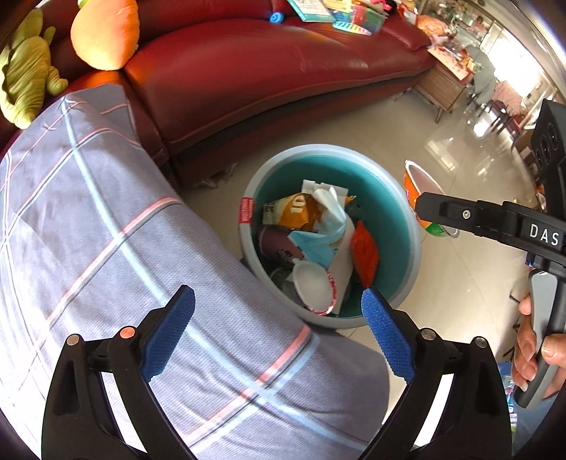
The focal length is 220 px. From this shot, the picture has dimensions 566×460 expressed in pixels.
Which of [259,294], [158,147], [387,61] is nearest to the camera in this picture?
[259,294]

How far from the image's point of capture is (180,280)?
5.36 inches

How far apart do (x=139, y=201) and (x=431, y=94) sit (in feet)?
6.18

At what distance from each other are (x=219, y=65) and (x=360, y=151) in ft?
2.38

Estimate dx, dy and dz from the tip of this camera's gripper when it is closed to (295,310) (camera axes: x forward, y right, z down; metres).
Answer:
(0.064, 0.018, 0.040)

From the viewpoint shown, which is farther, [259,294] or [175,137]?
[175,137]

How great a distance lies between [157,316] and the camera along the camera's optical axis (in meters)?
0.08

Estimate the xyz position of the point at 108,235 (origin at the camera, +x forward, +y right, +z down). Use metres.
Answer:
(0.138, -0.136, 0.004)

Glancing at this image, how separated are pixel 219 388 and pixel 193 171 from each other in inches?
20.52

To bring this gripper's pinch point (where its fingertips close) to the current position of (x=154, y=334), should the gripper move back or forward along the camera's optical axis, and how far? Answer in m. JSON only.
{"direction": "back", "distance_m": 0.064}

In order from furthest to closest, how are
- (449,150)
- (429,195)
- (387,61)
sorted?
1. (449,150)
2. (387,61)
3. (429,195)

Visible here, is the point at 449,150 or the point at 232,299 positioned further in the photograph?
the point at 449,150

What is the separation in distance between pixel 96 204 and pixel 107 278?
7.1 cm

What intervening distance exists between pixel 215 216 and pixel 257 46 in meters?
0.53

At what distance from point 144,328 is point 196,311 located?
64 mm

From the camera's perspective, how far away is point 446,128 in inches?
47.78

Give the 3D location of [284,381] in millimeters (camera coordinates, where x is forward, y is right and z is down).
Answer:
(119, 5, 100)

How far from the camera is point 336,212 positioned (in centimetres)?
24.2

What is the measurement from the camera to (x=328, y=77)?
49.6 cm

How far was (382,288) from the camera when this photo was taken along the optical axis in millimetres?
264

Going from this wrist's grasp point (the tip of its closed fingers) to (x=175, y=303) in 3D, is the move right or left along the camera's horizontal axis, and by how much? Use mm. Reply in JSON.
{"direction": "left", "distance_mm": 45}

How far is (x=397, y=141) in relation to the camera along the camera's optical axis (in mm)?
981

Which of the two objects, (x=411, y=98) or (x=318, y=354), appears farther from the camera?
(x=411, y=98)

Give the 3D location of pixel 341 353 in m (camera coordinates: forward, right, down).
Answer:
(0.146, 0.051, 0.096)

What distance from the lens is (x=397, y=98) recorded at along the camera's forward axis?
1199 millimetres

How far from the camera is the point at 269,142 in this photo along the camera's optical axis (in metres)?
0.64

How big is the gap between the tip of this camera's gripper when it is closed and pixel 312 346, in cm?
5.1
